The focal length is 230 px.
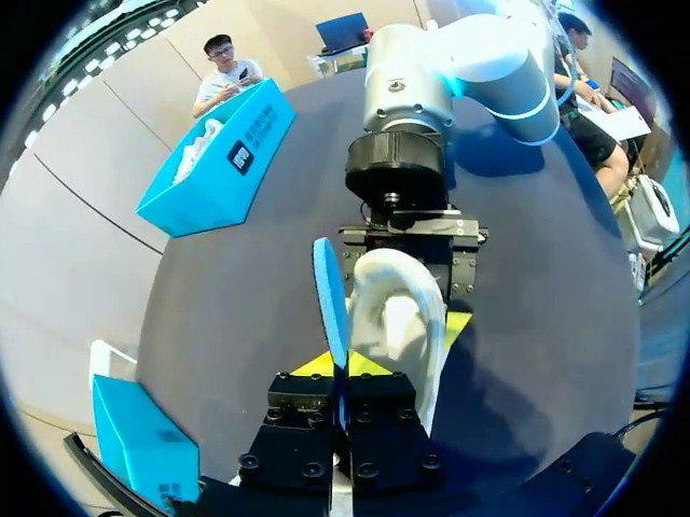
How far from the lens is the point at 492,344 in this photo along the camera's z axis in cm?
17.8

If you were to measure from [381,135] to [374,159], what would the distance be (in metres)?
0.019

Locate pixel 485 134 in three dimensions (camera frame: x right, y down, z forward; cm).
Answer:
(24.1, -21.9, 28.4)

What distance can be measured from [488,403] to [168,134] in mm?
2278

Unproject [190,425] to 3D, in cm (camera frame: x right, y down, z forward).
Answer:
(-25.8, 27.5, 24.4)

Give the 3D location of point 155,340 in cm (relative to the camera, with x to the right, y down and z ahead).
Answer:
(-41.3, 17.1, 35.5)

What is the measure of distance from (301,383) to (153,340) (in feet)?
1.674

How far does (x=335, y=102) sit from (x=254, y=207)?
0.353 metres

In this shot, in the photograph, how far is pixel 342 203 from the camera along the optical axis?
31.6 centimetres

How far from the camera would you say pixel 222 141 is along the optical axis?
312 mm

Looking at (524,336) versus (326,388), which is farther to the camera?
(524,336)

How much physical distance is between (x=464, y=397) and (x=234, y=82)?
1900 mm

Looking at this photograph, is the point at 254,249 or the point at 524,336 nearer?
the point at 524,336

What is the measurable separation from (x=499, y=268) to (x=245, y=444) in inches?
14.97

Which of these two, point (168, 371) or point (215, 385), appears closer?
point (215, 385)

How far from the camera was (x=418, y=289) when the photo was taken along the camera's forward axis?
0.118 m

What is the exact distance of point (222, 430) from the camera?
228 mm

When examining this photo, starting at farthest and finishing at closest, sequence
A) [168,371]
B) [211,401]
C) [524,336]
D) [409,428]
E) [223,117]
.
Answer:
[223,117] > [168,371] > [211,401] > [524,336] > [409,428]

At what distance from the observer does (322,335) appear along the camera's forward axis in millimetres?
245

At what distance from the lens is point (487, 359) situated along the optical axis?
0.571 ft

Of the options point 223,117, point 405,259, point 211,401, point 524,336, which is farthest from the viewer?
point 223,117

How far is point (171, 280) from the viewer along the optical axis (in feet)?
1.333

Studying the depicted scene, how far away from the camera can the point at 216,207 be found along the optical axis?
1.105 feet
